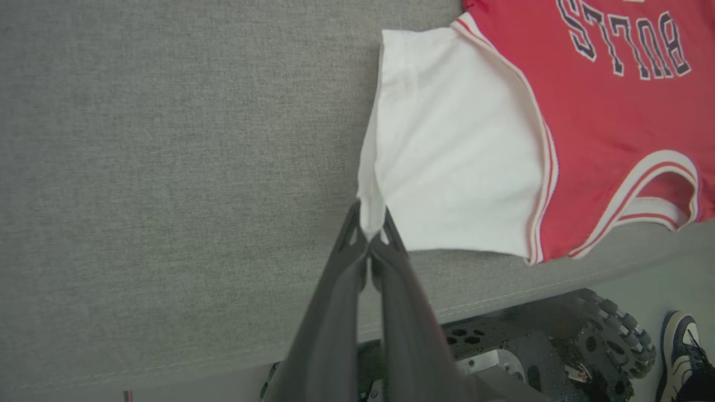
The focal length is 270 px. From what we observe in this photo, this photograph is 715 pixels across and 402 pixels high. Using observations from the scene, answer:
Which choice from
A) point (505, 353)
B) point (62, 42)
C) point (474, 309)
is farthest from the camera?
point (505, 353)

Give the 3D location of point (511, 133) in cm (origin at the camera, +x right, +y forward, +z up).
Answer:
(10.1, 17.5, 3.8)

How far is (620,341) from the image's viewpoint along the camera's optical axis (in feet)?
1.30

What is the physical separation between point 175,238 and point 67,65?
0.10m

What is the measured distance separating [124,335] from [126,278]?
1.23 inches

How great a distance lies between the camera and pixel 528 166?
17.5 cm

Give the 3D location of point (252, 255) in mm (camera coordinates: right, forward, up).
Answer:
(-57, 150, -36)

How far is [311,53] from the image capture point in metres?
0.16

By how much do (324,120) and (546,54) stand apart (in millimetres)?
166

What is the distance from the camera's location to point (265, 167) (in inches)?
5.92

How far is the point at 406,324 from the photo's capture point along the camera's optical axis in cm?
6.2

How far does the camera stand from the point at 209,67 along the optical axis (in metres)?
0.14

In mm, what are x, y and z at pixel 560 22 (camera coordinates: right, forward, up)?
(153, 195, 127)

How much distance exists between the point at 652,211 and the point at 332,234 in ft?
0.91

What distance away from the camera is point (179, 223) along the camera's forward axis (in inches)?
5.54

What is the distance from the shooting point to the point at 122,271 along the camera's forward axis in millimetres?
135

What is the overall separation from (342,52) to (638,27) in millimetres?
273

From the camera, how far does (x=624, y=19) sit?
0.719ft

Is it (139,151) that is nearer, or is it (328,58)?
(139,151)

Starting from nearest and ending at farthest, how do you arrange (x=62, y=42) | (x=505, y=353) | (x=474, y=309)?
(x=62, y=42), (x=474, y=309), (x=505, y=353)

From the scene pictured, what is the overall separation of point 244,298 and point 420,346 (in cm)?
12.3

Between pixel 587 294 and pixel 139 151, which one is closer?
pixel 139 151

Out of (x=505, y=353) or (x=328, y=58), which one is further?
(x=505, y=353)
